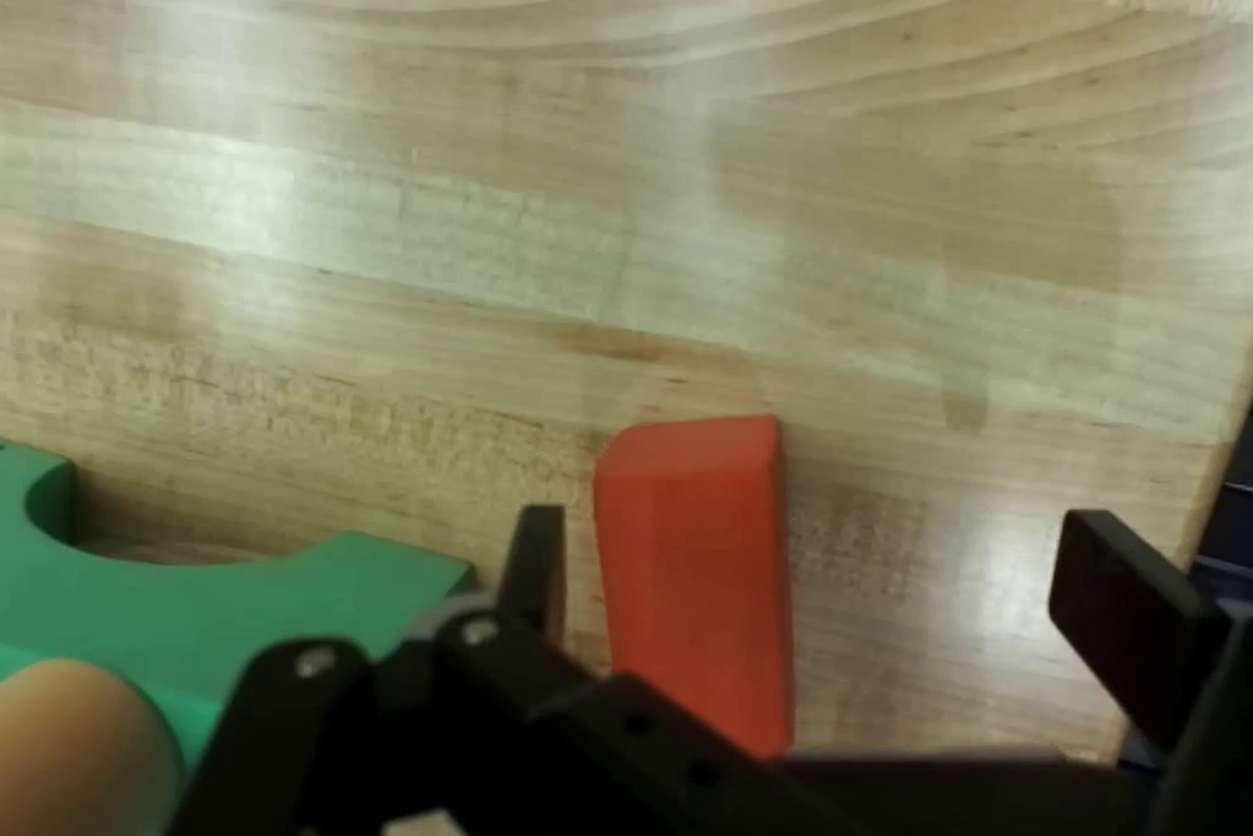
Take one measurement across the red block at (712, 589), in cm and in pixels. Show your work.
Actual size ≈ 3.8 cm
Opposite edges: (604, 595), (787, 585)
Size in pixels = √((787 - 604)² + (595 - 585)²) = 183 px
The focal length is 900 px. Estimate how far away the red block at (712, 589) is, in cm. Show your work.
Distance from the camera = focal length × actual size / size in pixels = 900 × 3.8 / 183 = 18.7 cm
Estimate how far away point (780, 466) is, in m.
0.20
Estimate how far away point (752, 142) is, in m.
0.20
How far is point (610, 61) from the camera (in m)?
0.20
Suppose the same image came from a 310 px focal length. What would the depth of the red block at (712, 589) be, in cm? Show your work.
Distance from the camera = focal length × actual size / size in pixels = 310 × 3.8 / 183 = 6.4 cm
